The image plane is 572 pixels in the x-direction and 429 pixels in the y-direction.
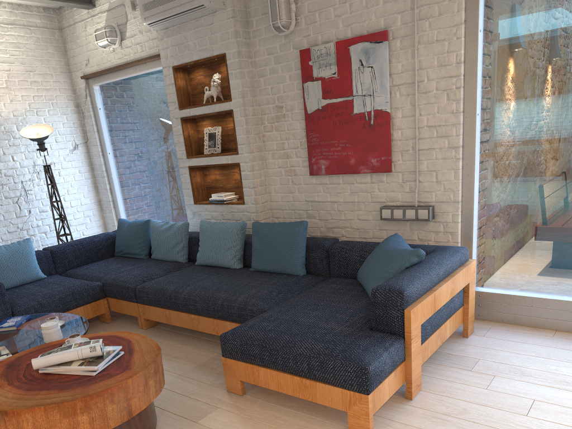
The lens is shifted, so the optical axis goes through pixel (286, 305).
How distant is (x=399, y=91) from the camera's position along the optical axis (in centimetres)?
345

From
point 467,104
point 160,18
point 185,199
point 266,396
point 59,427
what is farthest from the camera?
point 185,199

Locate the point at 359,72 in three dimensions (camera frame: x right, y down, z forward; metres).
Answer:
(0.54, -1.69, 3.55)

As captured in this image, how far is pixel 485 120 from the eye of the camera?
10.7 feet

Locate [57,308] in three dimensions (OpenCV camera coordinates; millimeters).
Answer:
(-1886, 28, 4025)

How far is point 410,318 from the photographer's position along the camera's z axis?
8.35ft

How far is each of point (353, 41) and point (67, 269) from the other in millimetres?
3374

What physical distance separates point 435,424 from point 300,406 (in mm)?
742

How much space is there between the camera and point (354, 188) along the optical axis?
12.8 ft

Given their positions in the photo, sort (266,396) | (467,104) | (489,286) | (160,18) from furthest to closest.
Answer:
(160,18) → (489,286) → (467,104) → (266,396)

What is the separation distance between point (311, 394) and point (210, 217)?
2.72 metres

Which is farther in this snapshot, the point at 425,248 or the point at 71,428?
the point at 425,248

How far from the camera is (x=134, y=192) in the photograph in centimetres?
582

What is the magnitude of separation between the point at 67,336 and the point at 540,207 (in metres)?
3.18

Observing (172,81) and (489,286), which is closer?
(489,286)

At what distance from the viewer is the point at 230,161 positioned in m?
4.39

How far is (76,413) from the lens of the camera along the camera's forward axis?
2179 millimetres

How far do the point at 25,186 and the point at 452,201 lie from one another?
180 inches

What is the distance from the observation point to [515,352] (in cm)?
312

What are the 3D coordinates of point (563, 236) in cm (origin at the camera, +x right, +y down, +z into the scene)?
(183, -45, 321)

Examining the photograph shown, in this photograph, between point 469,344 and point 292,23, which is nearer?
point 469,344

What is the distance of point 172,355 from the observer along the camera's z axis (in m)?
3.62

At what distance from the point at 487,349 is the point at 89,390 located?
243 cm
